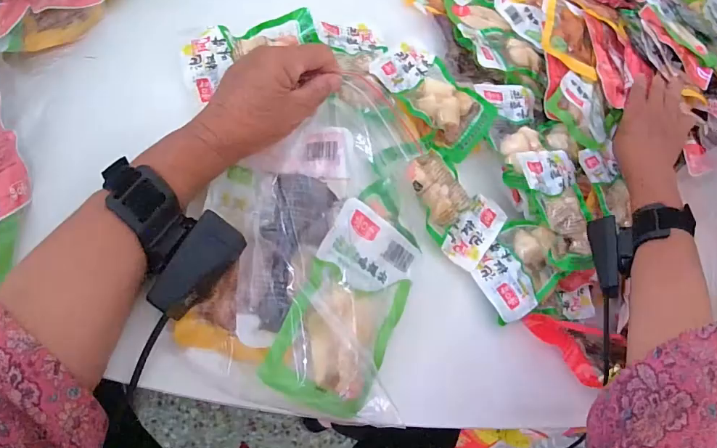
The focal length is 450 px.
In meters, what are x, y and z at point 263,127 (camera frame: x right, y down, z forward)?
(-0.063, -0.063, 0.284)

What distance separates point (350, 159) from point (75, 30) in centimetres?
26.7

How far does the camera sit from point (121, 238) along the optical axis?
0.227m

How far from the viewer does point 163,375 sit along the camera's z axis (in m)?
0.250

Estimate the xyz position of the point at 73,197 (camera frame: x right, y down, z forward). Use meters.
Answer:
(-0.191, -0.019, 0.254)

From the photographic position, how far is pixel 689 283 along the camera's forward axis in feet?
0.908

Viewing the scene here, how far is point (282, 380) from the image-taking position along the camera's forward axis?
0.262 metres

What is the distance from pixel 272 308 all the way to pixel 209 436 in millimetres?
792

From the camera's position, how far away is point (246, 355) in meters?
0.260

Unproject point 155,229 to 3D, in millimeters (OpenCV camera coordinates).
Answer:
(-121, 2, 246)

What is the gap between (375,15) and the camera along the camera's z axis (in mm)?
444

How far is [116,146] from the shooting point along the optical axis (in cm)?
27.3

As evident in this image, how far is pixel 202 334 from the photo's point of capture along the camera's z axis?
0.869ft

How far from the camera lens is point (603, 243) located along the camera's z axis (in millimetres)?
352
